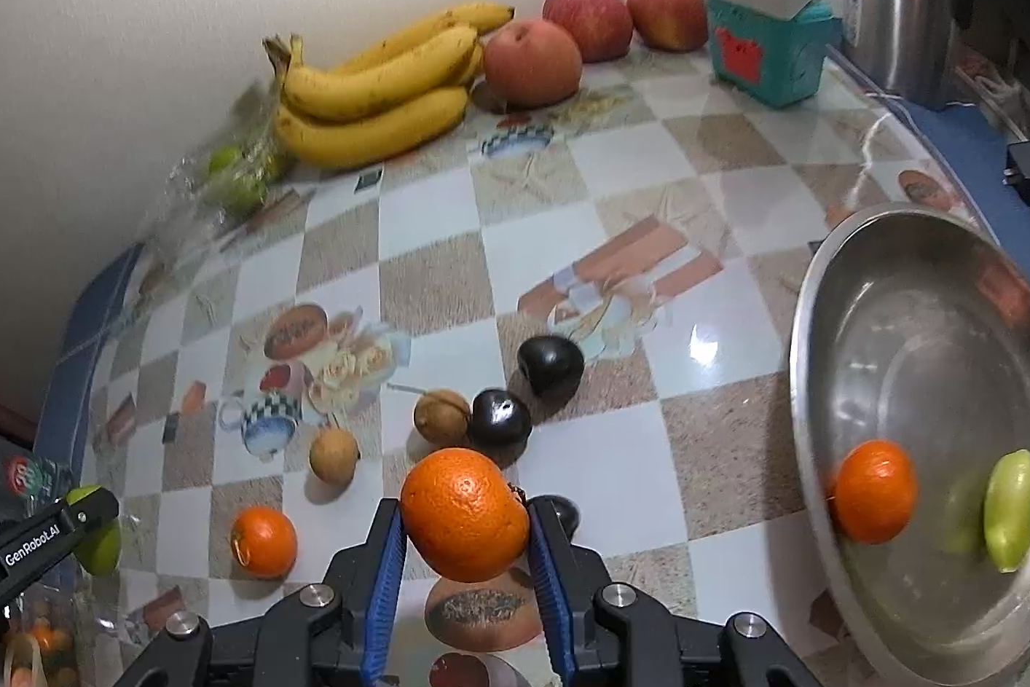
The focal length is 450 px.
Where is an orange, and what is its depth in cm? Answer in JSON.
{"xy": [465, 519], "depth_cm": 10.1}
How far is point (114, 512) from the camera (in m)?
0.19
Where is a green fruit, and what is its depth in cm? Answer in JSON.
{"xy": [97, 552], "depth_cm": 17.8}
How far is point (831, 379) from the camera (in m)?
0.15
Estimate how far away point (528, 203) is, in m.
0.24
